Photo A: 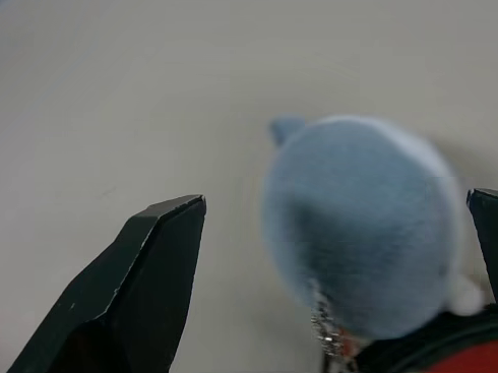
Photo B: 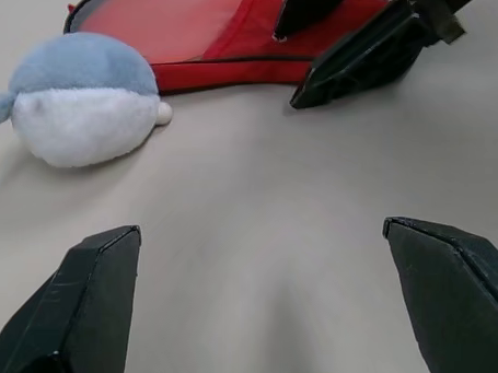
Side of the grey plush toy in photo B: left.
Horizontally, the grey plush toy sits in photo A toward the right.
